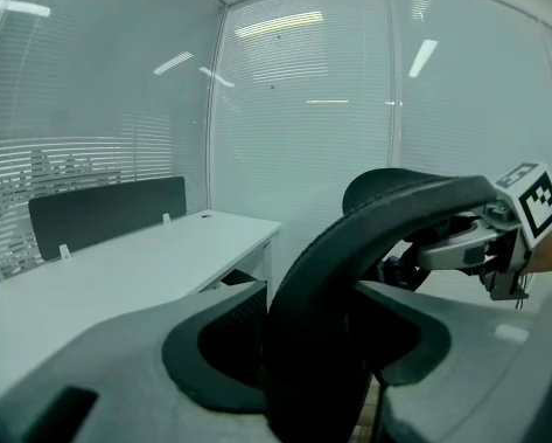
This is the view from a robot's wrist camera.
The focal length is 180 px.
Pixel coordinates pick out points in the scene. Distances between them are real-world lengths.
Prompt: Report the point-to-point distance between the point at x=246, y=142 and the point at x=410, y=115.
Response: 96.1 centimeters

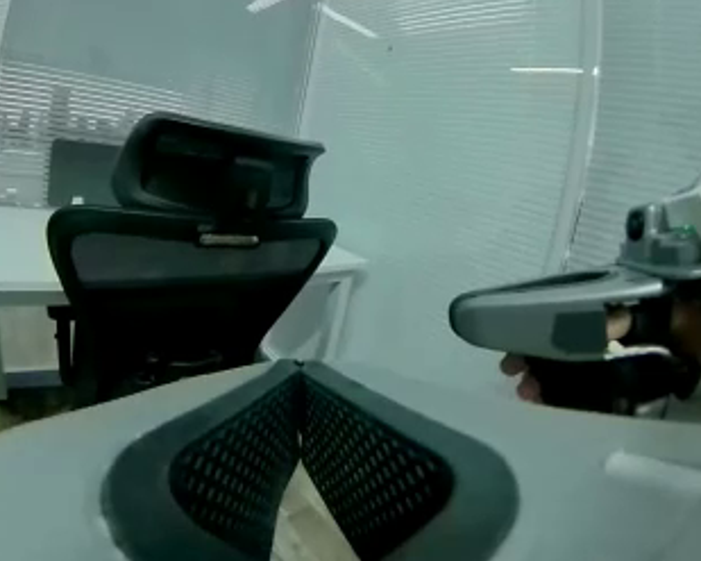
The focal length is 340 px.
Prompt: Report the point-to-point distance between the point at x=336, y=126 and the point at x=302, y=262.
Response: 89.7 centimeters

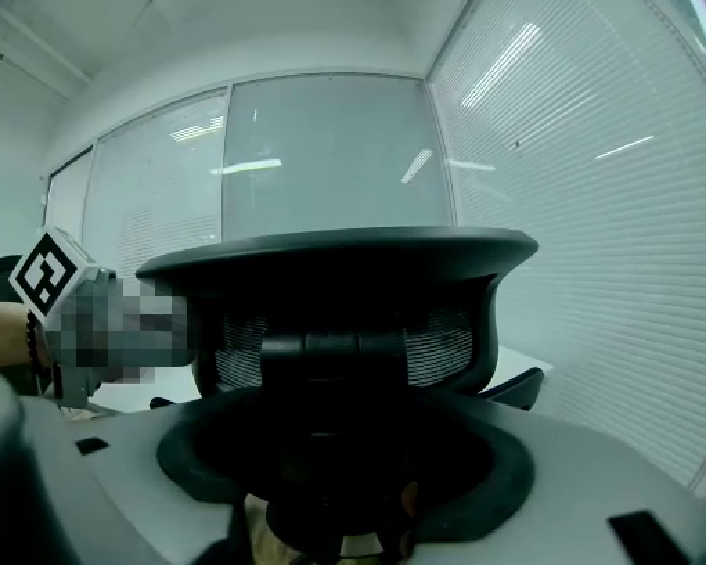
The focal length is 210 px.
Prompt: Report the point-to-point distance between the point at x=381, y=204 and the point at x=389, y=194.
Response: 7.6 centimeters

